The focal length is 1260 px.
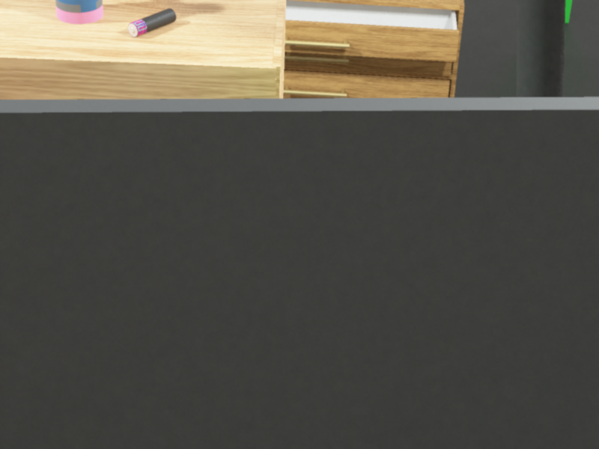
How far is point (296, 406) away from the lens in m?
1.051

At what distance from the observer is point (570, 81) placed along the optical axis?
3635mm

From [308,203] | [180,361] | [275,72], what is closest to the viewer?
[308,203]

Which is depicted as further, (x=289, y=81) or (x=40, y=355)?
(x=289, y=81)

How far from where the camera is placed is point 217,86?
58.37 inches

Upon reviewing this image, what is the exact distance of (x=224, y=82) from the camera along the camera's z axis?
58.26 inches

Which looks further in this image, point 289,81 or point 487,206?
point 289,81

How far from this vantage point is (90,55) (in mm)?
1479

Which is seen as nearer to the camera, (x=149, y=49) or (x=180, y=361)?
(x=180, y=361)

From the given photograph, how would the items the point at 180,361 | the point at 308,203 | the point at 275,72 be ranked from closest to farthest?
the point at 308,203 → the point at 180,361 → the point at 275,72

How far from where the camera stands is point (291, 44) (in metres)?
2.822

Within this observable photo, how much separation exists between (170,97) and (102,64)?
0.088 metres

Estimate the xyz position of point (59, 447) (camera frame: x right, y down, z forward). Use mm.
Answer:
(-202, 187, 1055)

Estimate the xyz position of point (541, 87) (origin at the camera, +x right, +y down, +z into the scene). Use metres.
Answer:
(0.265, -0.149, 1.371)

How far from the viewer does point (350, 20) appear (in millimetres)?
2998

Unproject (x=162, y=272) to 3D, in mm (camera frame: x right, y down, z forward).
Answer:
(-106, 37, 967)

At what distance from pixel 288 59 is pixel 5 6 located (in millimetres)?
1414

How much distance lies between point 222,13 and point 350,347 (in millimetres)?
697

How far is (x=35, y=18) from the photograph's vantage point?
5.133 feet

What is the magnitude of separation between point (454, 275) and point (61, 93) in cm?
67.4

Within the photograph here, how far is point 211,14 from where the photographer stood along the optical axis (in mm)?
1593

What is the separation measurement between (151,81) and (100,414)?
21.61 inches

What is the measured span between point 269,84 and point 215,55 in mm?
75
